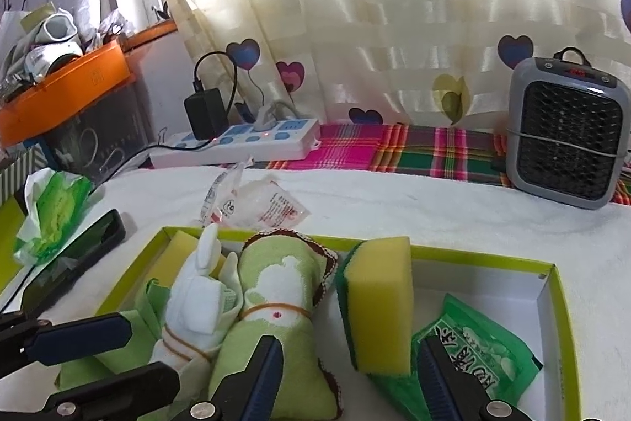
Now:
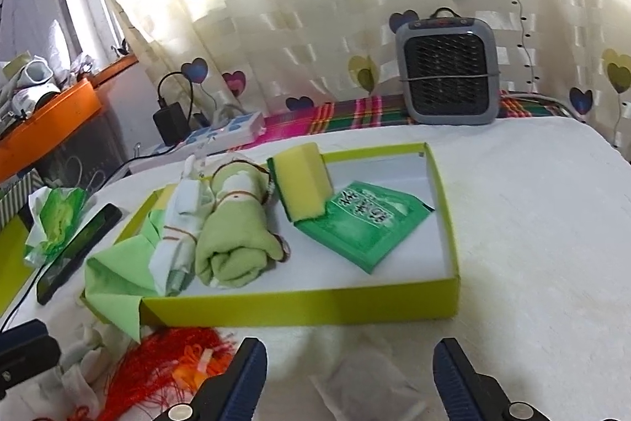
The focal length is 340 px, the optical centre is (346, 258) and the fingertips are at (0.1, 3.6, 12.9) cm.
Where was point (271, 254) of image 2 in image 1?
[322, 417]
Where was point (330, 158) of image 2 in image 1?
[421, 254]
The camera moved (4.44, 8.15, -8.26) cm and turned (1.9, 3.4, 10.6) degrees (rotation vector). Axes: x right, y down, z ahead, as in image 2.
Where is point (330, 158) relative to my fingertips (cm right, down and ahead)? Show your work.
Match in image 1: (421, 254)
Lens distortion: small
Without the rotation = (421, 254) rotated by (-1.9, -3.4, -10.6) degrees = (399, 253)
Disparity in y = 253 - 158 = 95 px
Pixels from centre = 253 - 258 = -5 px
Depth = (focal length * move down - pixels from centre * move ahead) / disparity = (340 * 8.15 - (-5) * (-8.26)) / 95 = (2771 - 41.3) / 95 = 2729.7 / 95 = 28.7 cm
Right of the camera ≈ -1.4 cm
Down from the camera ≈ -8.7 cm
From the fingertips = (right, down, depth) - fingertips = (-1.4, -8.7, 28.7) - (0.1, 3.6, 12.9) = (-1.5, -12.3, 15.8) cm
Is that point where the fingertips would close? no
